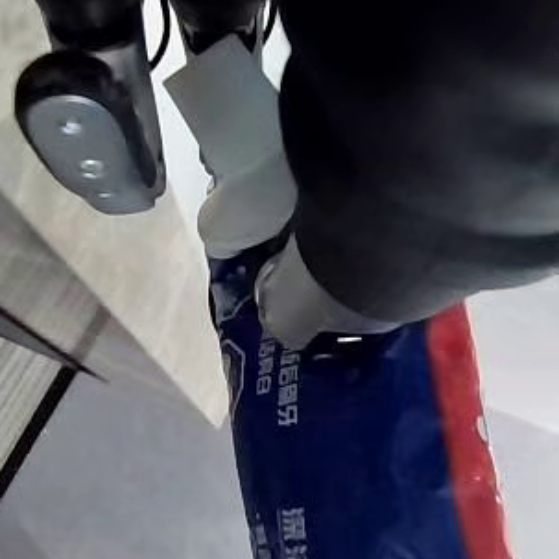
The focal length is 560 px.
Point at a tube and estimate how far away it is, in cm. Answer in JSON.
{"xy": [371, 475], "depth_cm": 8.1}
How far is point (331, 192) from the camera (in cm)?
7.0
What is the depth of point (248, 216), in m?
0.11
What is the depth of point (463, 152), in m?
0.06
